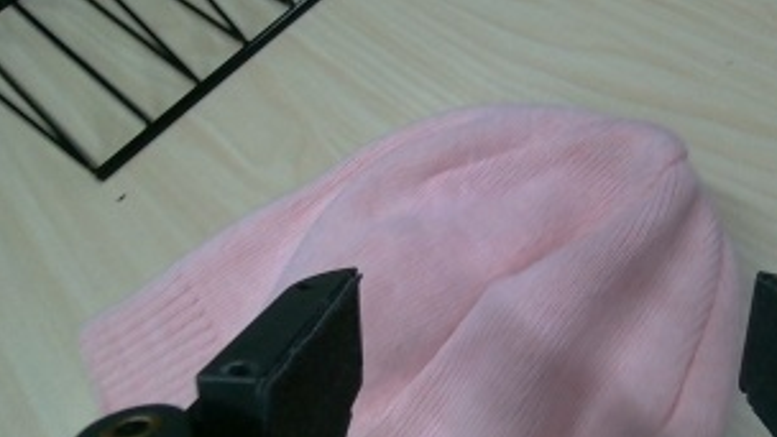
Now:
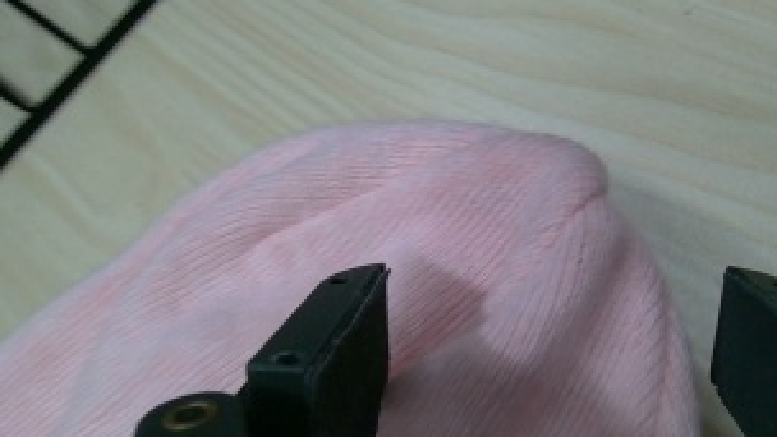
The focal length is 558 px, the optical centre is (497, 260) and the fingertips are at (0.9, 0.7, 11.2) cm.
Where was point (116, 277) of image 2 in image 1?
[305, 198]
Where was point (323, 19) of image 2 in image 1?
[446, 38]
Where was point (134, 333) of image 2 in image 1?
[343, 226]
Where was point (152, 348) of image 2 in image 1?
[358, 236]
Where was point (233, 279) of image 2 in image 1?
[415, 199]
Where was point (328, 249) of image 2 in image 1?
[486, 184]
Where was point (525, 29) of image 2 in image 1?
[607, 62]
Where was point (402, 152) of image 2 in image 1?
[545, 123]
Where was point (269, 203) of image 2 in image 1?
[447, 149]
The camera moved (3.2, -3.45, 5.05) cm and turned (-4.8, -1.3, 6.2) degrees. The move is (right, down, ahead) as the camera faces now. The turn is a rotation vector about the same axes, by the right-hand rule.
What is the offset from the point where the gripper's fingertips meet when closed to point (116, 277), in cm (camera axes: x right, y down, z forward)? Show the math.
Match in image 1: (305, 198)
Lens distortion: small
Without the rotation = (305, 198) rotated by (4.8, 1.3, -6.2) degrees = (309, 172)
Disparity in x = 309 - 116 = 193 px
Pixels from centre = 309 - 497 = -188 px
Depth = (focal length * move right - pixels from centre * move ahead) / disparity = (558 * 3.2 - (-188) * 5.05) / 193 = (1785.6 - (-949.4)) / 193 = 2735 / 193 = 14.2 cm
Right of the camera = (x - centre x) * depth / focal length = (116 - 497) * 14.2 / 558 = -9.7 cm
Down from the camera = (y - centre y) * depth / focal length = (277 - 260) * 14.2 / 558 = 0.4 cm
From the fingertips = (right, down, depth) - fingertips = (-9.7, 0.4, 14.2) - (0.9, 0.7, 11.2) = (-10.6, -0.3, 3.0) cm
Between the fingers? no
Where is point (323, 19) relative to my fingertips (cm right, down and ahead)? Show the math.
Match in image 1: (446, 38)
Lens distortion: small
Without the rotation = (446, 38) rotated by (4.8, 1.3, -6.2) degrees = (430, -11)
Disparity in x = 430 - 323 = 107 px
Pixels from centre = 430 - 497 = -67 px
Depth = (focal length * move right - pixels from centre * move ahead) / disparity = (558 * 3.2 - (-67) * 5.05) / 107 = (1785.6 - (-338.35)) / 107 = 2123.95 / 107 = 19.8 cm
Right of the camera = (x - centre x) * depth / focal length = (323 - 497) * 19.8 / 558 = -6.2 cm
Down from the camera = (y - centre y) * depth / focal length = (19 - 260) * 19.8 / 558 = -8.6 cm
From the fingertips = (right, down, depth) - fingertips = (-6.2, -8.6, 19.8) - (0.9, 0.7, 11.2) = (-7.1, -9.3, 8.6) cm
Between the fingers? no
